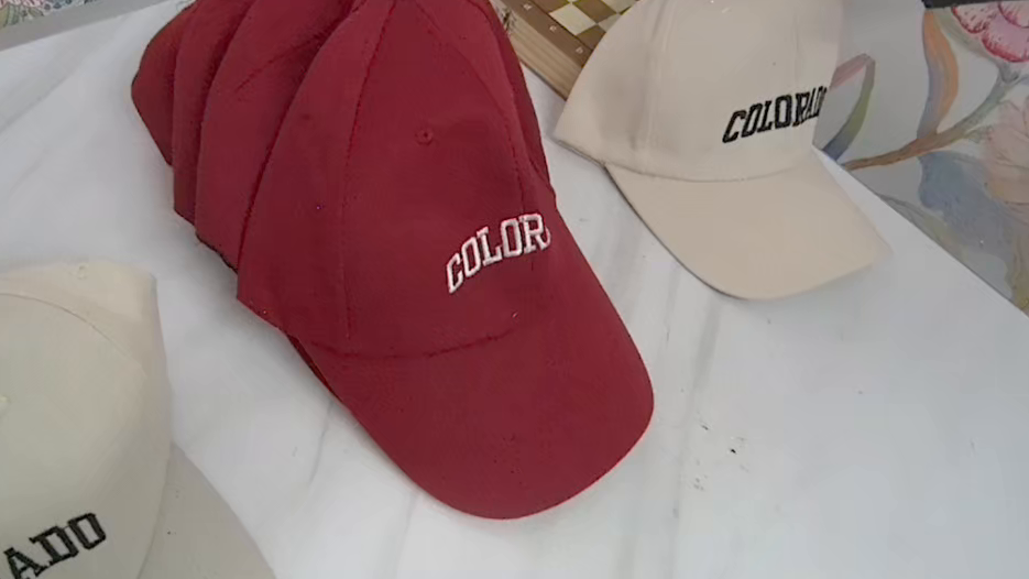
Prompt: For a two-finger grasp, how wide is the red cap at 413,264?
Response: ~14.1 cm

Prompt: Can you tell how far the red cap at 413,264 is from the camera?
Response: ~32.3 cm

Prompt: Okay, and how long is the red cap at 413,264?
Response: ~21.2 cm

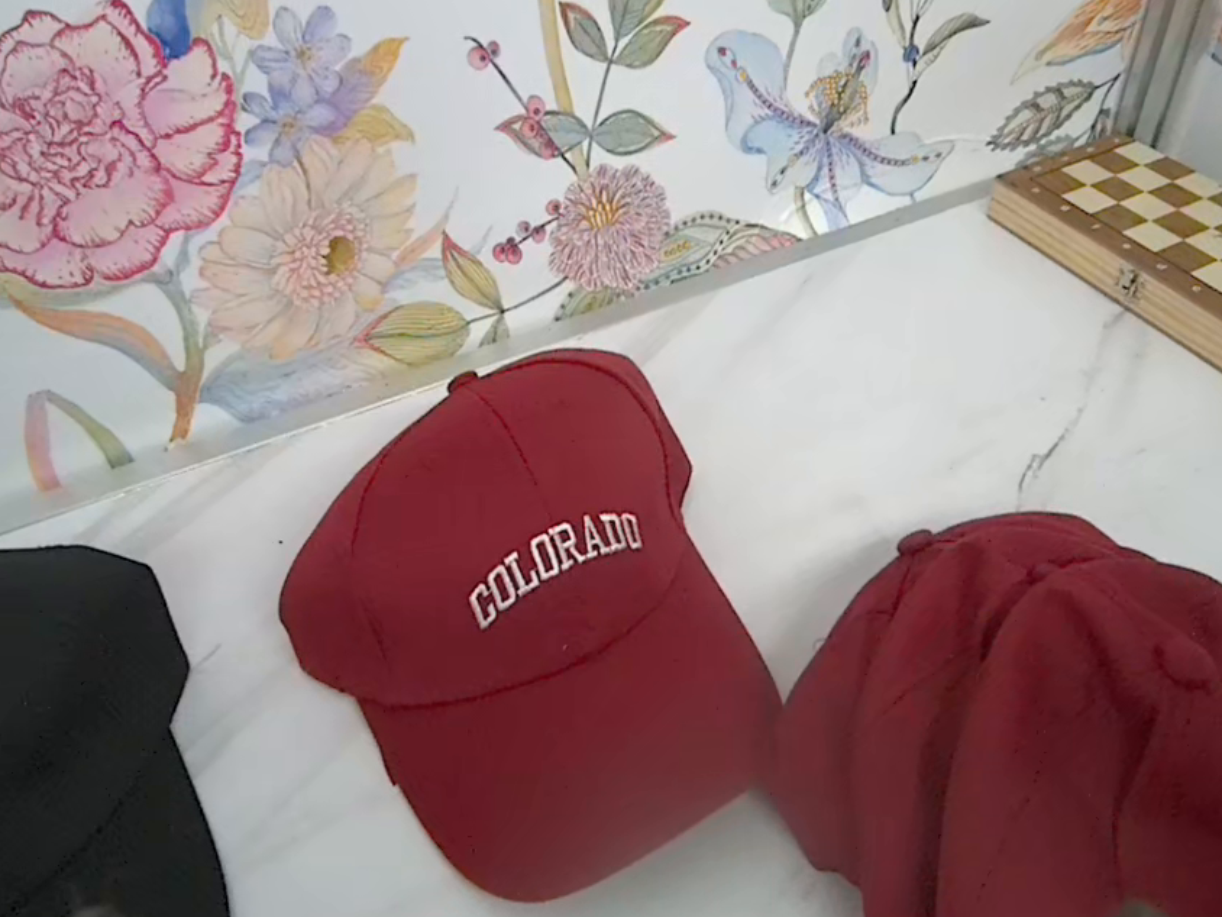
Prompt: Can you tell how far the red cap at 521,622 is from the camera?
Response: ~38.5 cm

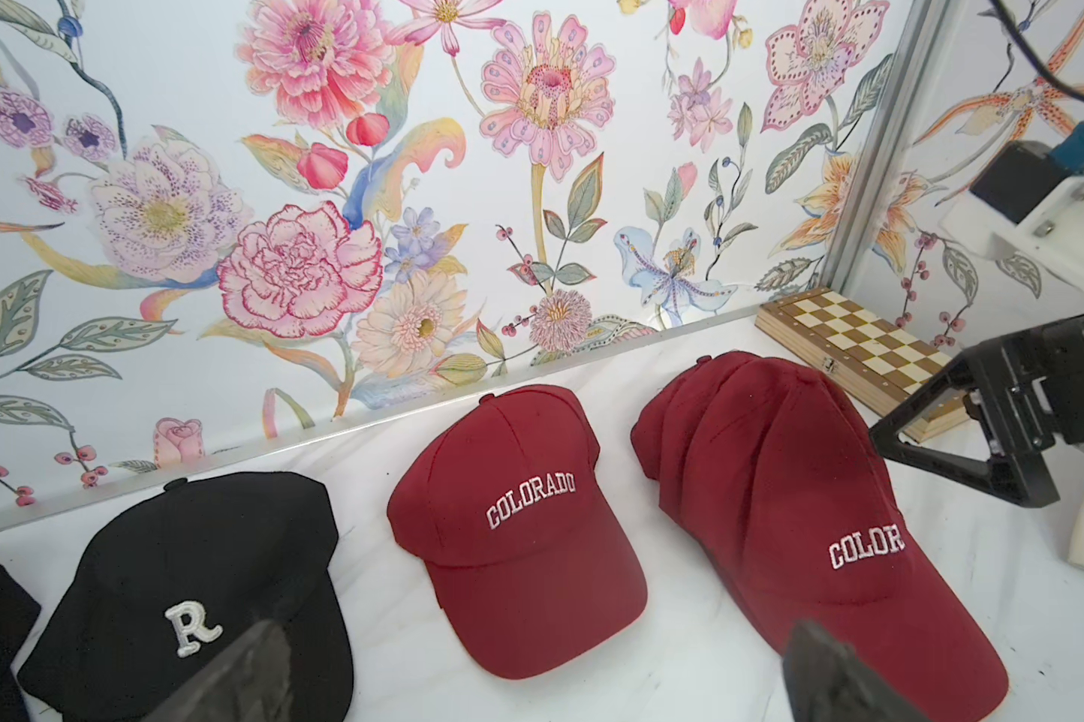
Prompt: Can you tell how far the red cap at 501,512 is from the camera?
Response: ~38.7 cm

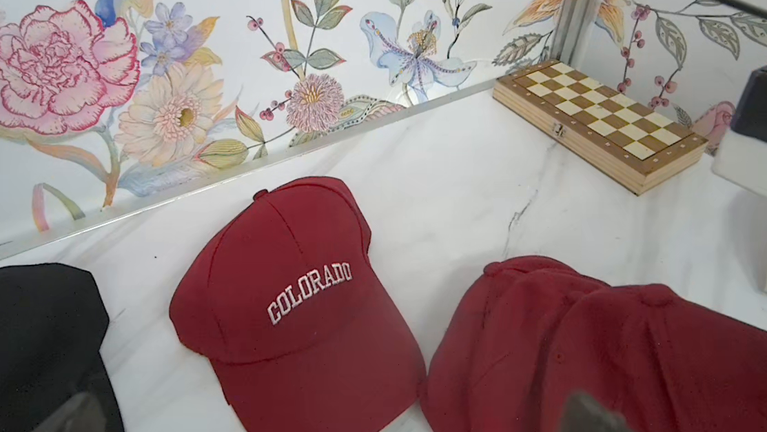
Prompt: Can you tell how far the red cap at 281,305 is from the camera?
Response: ~36.6 cm

